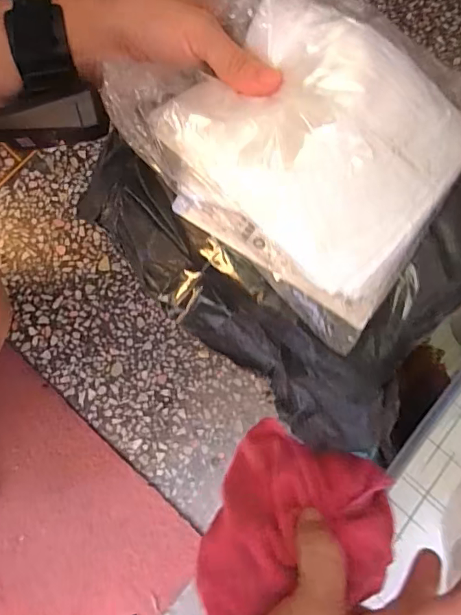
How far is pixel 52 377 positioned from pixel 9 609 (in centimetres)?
27.1

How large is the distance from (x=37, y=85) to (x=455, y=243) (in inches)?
10.88

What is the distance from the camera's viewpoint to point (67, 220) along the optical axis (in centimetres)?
59.7

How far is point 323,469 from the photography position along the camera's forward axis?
1.020 ft

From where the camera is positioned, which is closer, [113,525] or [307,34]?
[307,34]

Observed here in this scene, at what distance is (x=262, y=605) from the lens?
275 mm

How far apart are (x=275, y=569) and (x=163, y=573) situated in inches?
16.36

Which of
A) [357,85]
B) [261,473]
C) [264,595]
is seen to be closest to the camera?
[357,85]

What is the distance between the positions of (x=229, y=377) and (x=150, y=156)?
1.384 ft

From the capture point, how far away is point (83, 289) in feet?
1.978

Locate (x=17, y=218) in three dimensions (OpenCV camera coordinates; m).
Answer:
(-0.293, -0.123, 0.589)

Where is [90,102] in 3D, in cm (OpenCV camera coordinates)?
(-9.0, -13.2, 26.5)

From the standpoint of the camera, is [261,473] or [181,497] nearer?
[261,473]

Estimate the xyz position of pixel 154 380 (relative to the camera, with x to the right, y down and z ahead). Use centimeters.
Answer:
(-10.3, 8.9, 62.0)

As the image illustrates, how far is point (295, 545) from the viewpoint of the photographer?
0.280 metres

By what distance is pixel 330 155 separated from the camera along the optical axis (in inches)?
9.22

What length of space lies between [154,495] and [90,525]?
84 mm

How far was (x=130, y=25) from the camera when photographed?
0.256 m

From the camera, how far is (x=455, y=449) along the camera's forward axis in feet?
1.385

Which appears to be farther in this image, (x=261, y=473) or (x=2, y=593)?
(x=2, y=593)

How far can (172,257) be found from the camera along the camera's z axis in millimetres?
278

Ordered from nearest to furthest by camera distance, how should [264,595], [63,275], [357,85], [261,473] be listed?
[357,85], [264,595], [261,473], [63,275]

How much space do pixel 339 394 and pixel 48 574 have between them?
52.8 cm
